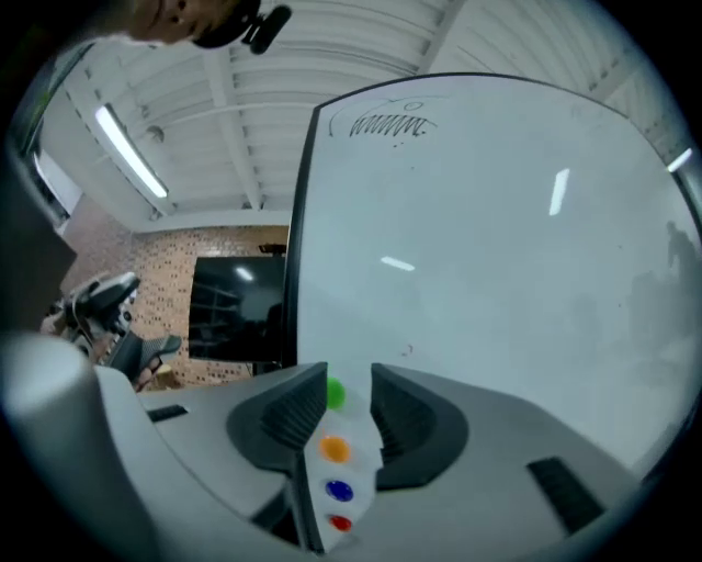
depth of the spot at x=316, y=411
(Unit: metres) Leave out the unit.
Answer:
0.090
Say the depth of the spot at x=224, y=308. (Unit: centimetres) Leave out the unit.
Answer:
89.6
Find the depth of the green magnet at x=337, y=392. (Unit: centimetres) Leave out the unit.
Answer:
12.0
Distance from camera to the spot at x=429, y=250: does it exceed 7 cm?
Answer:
yes
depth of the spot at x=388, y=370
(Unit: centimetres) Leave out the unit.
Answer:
9.1
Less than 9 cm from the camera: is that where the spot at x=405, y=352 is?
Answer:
no
